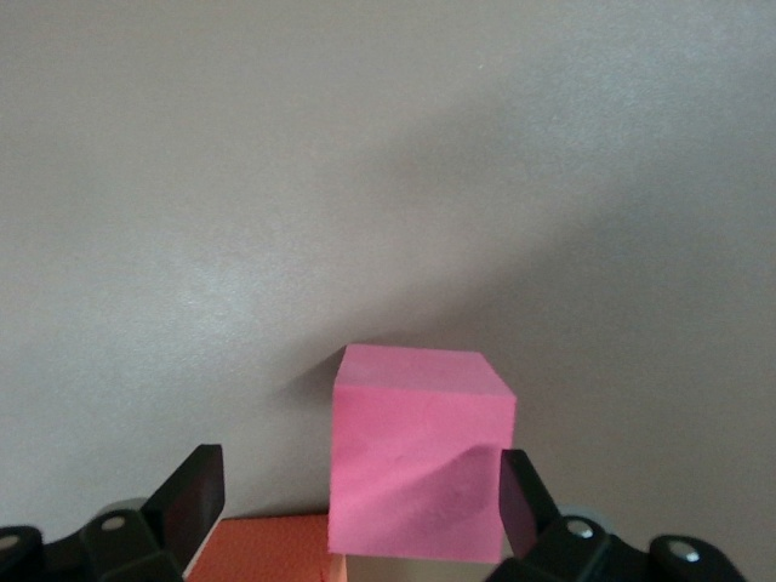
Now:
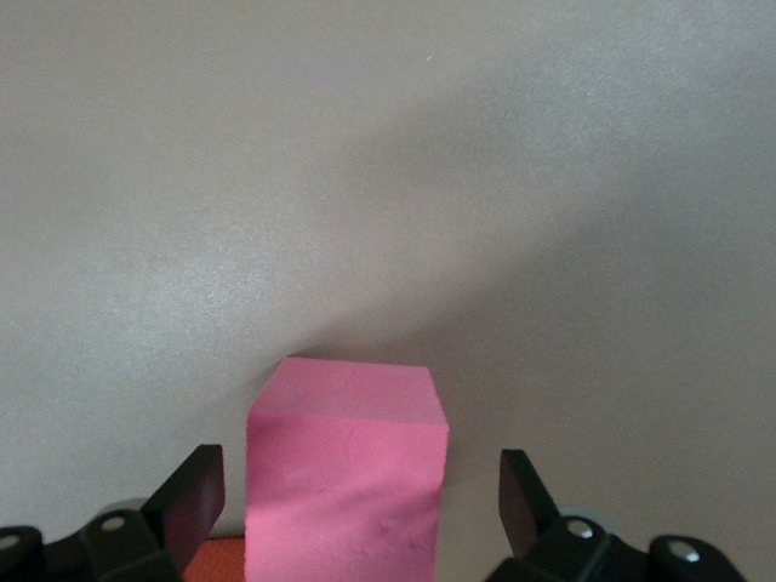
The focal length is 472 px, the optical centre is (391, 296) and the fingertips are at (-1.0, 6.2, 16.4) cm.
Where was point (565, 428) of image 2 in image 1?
[609, 409]
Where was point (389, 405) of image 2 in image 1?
[457, 381]
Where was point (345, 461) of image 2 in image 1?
[422, 429]
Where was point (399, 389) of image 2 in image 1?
[461, 369]
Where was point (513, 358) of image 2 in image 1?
[559, 342]
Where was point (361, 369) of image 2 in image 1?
[422, 353]
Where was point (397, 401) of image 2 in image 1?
[462, 379]
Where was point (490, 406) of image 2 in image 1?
[538, 388]
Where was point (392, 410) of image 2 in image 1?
[461, 384]
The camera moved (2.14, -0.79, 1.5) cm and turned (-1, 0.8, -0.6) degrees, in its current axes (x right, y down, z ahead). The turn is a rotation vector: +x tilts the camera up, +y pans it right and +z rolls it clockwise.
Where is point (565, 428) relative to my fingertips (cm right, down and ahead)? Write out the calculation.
Same point in image 1: (609, 409)
Lens distortion: small
Corrected for the turn = (609, 409) rotated by (1, -0.8, 0.6) degrees = (599, 402)
Shift in x = 599 − 565 = 34 px
Pixels from centre = 599 − 391 = 208 px
Depth = (focal length × move right − pixels from centre × move ahead) / shift = (472 × 2.14 − 208 × 1.5) / 34 = (1010.08 − 312) / 34 = 698.08 / 34 = 20.5 cm
Right of the camera = (x − centre x) × depth / focal length = (565 − 391) × 20.5 / 472 = 7.6 cm
Down from the camera = (y − centre y) × depth / focal length = (428 − 296) × 20.5 / 472 = 5.7 cm
From the fingertips = (right, down, depth) − fingertips = (7.6, 5.7, 20.5) − (-1.0, 6.2, 16.4) = (8.6, -0.5, 4.1) cm
Between the fingers? no
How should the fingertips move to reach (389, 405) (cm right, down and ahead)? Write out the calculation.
Same point in image 1: (457, 381)
Lens distortion: small
Corrected for the turn = (457, 381) rotated by (1, -0.8, 0.6) degrees = (449, 373)
Shift in x = 449 − 389 = 60 px
Pixels from centre = 449 − 391 = 58 px
Depth = (focal length × move right − pixels from centre × move ahead) / shift = (472 × 2.14 − 58 × 1.5) / 60 = (1010.08 − 87) / 60 = 923.08 / 60 = 15.4 cm
Right of the camera = (x − centre x) × depth / focal length = (389 − 391) × 15.4 / 472 = -0.1 cm
Down from the camera = (y − centre y) × depth / focal length = (405 − 296) × 15.4 / 472 = 3.6 cm
From the fingertips = (right, down, depth) − fingertips = (-0.1, 3.6, 15.4) − (-1.0, 6.2, 16.4) = (0.9, -2.6, -1.0) cm
Between the fingers? no
